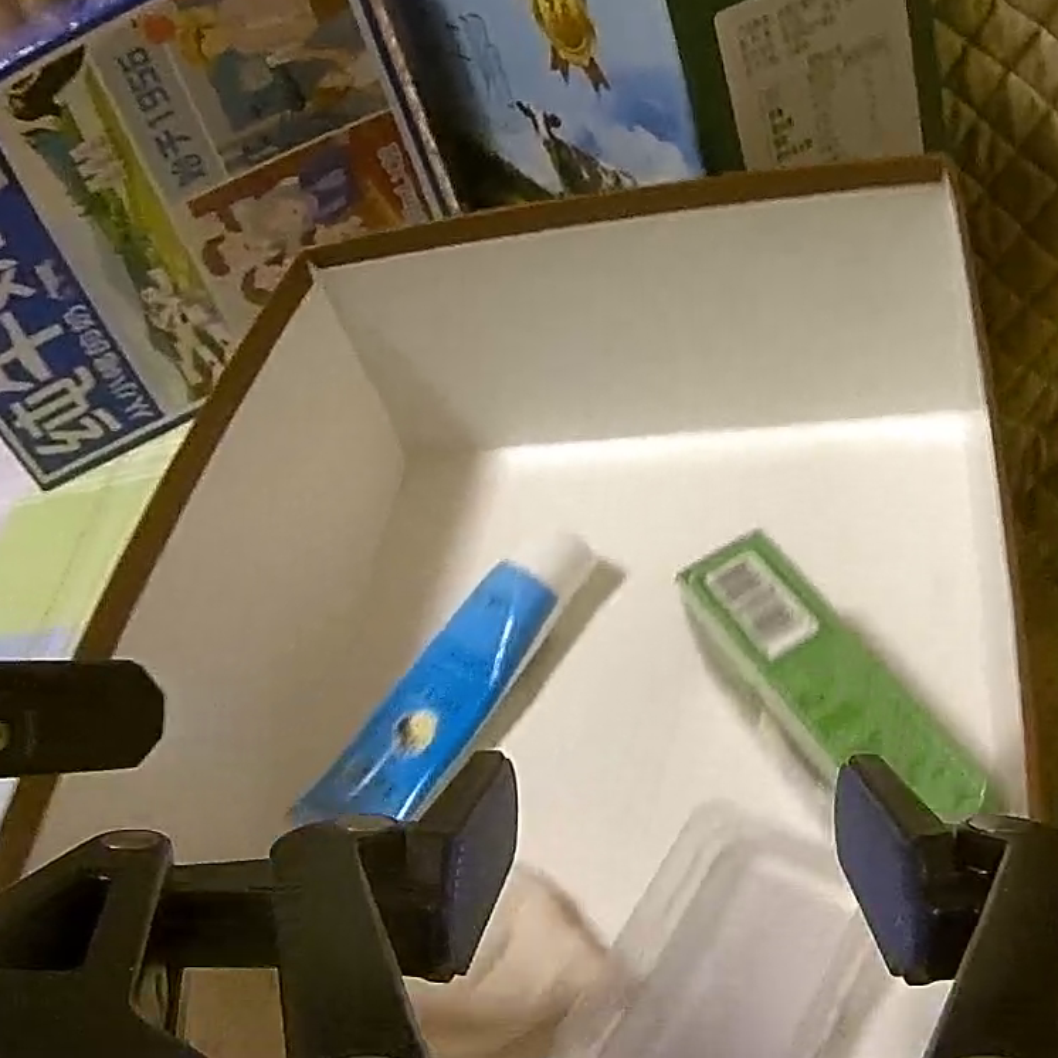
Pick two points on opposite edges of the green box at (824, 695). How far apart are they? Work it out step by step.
True size ≈ 3.2 cm
Opposite edges: (784, 734), (872, 652)
Size in the image = √((872 - 784)² + (734 - 652)²) = 120 px
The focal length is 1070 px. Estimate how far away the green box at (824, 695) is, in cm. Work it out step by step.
Depth = focal length × true size / size in the image = 1070 × 3.2 / 120 = 28.5 cm
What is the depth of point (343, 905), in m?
0.081
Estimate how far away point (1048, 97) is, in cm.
49.2
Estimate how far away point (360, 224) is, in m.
0.504
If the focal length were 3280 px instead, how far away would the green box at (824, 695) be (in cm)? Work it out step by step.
Depth = focal length × true size / size in the image = 3280 × 3.2 / 120 = 87.5 cm
